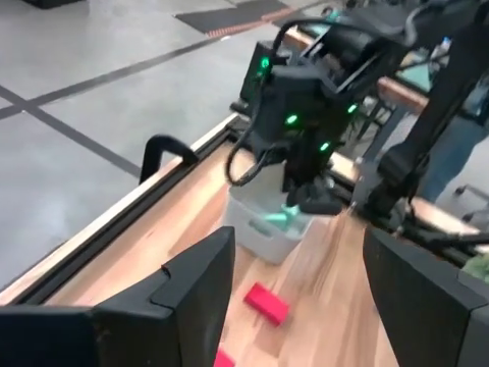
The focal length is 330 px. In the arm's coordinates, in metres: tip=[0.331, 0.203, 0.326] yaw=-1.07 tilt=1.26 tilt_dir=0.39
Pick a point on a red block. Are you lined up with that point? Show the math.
Red block: at (260, 299)
Where the gripper would land if lowered vertically: below the image
Offset right in the image ~ 0.077 m
Offset up in the image ~ 0.189 m
Image right, in the arm's axes = (cos(yaw), sin(yaw)) = (cos(-1.07), sin(-1.07)) = (0.480, -0.877)
Image up, in the arm's axes = (-sin(yaw), cos(yaw)) = (0.877, 0.480)
Move = offset right * image right + offset up * image up = 0.077 * (0.480, -0.877) + 0.189 * (0.877, 0.480) = (0.203, 0.023) m
Goal = tip + move = (0.331, 0.203) + (0.203, 0.023) = (0.534, 0.226) m
Distance to move = sqrt(0.203**2 + 0.023**2) = 0.204 m
Lined up (within 0.02 m)? 0.204 >= 0.02, so no
